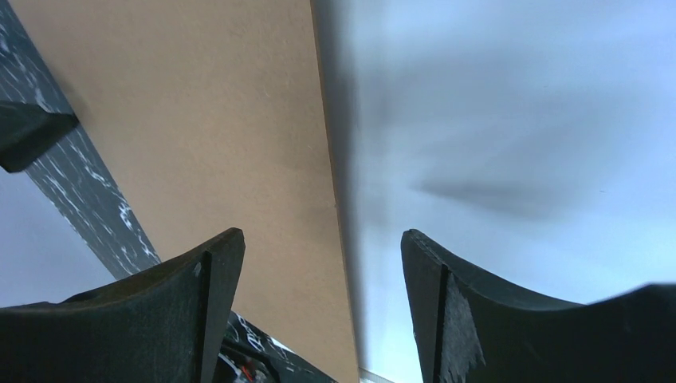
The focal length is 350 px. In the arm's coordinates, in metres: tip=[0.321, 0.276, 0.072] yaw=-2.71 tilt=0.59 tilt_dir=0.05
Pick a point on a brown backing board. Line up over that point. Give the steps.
Brown backing board: pixel (186, 76)
Spot straight below the gripper: (376, 173)
Gap right in the picture ≈ -0.129 m
Gap up in the picture ≈ 0.032 m
Picture right, in the arm's axes = (cos(yaw), sin(yaw)) = (cos(-2.71), sin(-2.71)) = (-0.908, -0.418)
Picture up, in the arm's axes = (-sin(yaw), cos(yaw)) = (0.418, -0.908)
Move = gap right × picture right + gap up × picture up = -0.129 × (-0.908, -0.418) + 0.032 × (0.418, -0.908) = (0.131, 0.025) m
Goal = tip + move = (0.321, 0.276) + (0.131, 0.025) = (0.452, 0.301) m
Distance to move = √(0.131² + 0.025²) = 0.133 m
Lined up to begin with (within 0.02 m)? 0.133 ≥ 0.02, so no
